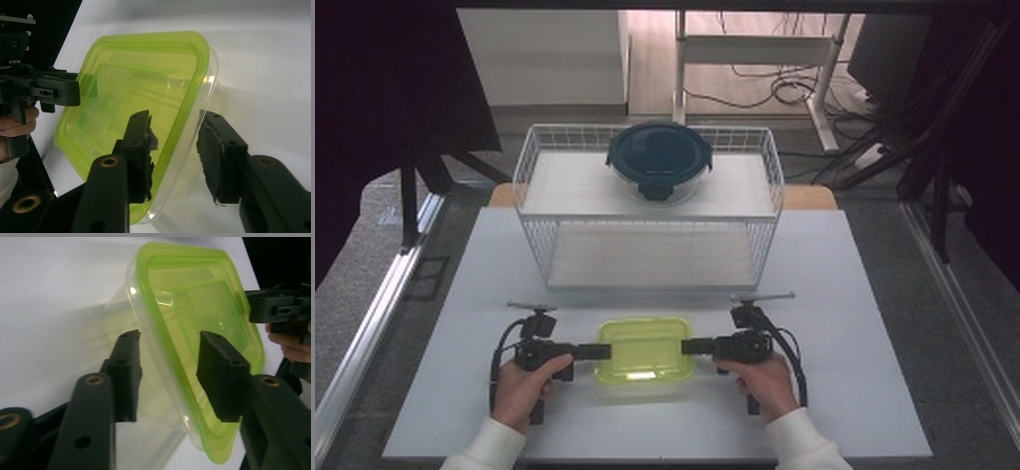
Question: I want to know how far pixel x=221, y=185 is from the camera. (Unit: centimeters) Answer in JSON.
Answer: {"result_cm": 7.3}

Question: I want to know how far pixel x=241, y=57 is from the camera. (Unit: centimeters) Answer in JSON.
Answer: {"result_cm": 14.5}

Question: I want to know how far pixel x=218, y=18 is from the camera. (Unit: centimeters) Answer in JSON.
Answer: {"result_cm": 16.9}

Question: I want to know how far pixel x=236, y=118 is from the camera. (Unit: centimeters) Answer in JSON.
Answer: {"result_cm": 13.6}

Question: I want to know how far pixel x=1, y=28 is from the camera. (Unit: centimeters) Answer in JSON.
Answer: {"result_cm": 22.6}

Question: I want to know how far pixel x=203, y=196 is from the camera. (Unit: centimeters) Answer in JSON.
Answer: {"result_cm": 13.7}

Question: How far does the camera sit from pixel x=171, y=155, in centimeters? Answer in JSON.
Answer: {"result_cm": 9.8}

